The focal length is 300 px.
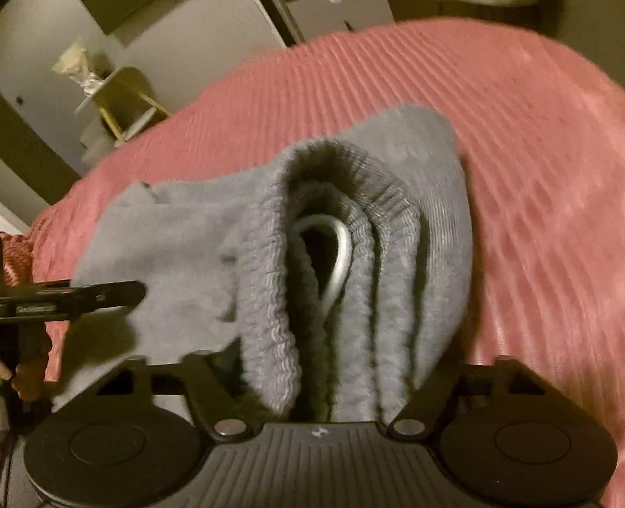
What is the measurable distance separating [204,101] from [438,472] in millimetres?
610

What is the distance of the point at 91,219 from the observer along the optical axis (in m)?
0.464

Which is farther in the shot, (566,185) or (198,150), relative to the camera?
(198,150)

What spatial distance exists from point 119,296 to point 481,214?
0.257 m

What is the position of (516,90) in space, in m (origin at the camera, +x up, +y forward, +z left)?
(0.166, 0.219, -0.200)

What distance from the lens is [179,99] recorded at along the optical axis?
1.721 meters

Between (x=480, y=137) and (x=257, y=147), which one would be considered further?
(x=257, y=147)

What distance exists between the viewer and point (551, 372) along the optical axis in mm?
115

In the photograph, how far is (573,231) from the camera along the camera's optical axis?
0.142m

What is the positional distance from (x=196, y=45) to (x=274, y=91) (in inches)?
62.50

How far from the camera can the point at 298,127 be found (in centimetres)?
31.0

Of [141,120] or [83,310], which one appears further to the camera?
[141,120]

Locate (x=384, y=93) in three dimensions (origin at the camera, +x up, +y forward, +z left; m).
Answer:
(0.171, 0.283, -0.075)

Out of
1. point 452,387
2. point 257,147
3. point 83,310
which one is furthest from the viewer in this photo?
point 257,147

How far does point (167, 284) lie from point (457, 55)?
0.392 metres

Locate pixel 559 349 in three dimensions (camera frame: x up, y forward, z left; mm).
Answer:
(-50, 118, -134)

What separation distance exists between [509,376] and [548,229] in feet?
0.436

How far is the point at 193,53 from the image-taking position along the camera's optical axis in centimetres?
145.2

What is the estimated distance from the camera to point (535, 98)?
20.6cm

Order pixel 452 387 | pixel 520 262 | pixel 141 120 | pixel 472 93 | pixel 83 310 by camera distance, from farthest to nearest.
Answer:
1. pixel 141 120
2. pixel 472 93
3. pixel 83 310
4. pixel 520 262
5. pixel 452 387

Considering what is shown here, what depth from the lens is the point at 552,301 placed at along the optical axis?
5.15 inches

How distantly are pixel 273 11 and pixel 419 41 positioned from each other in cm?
116.6

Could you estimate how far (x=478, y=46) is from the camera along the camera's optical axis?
27.9cm
